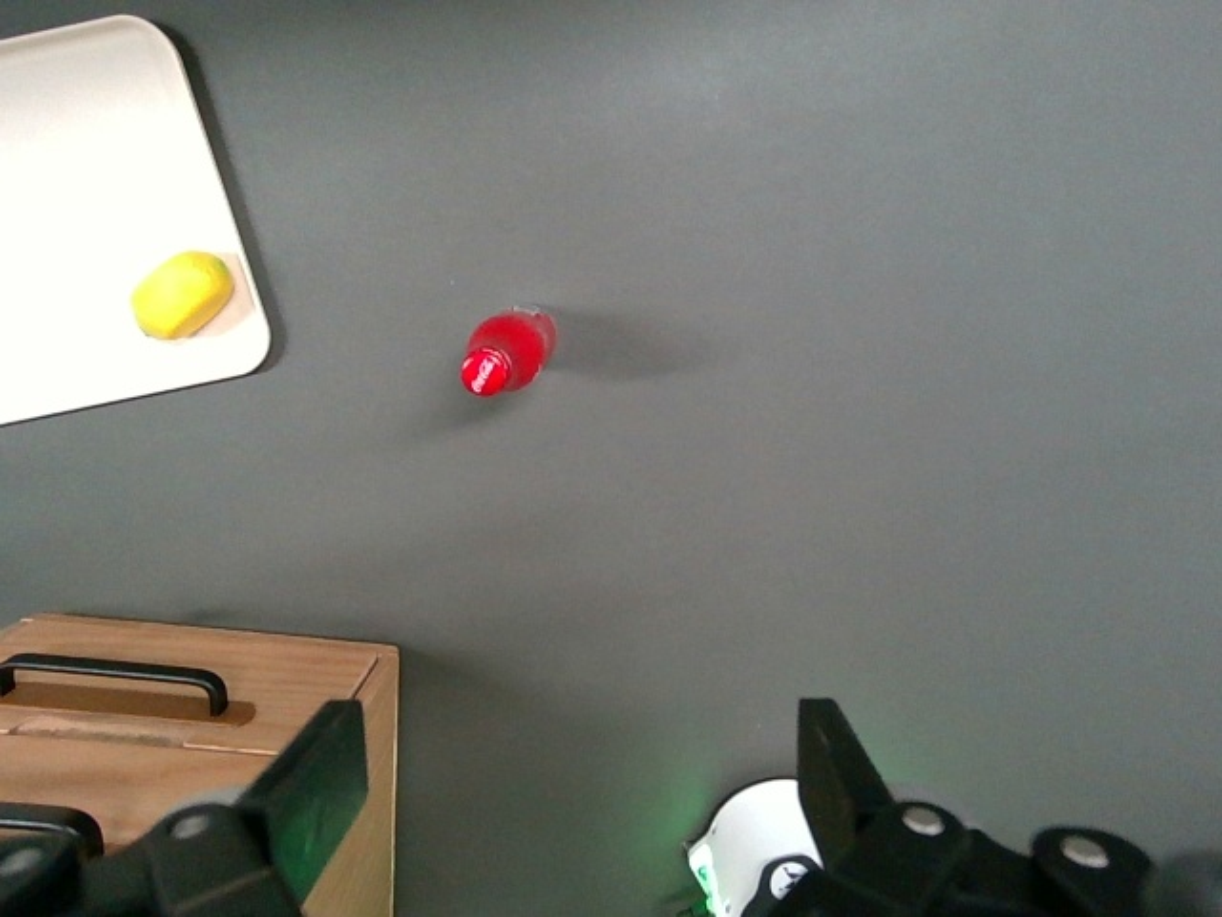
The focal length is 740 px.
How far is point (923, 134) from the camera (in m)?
0.558
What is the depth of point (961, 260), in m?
0.584
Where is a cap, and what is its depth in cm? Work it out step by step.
Position in the image: (485, 367)
Opposite edges: (464, 360), (507, 381)
Size in pixels = √((507 - 464)² + (381 - 360)²) = 48 px
True size ≈ 2.8 cm
Distance = focal length · true size / size in pixels = 740 · 2.8 / 48 = 43.2 cm
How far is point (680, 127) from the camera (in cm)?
55.5
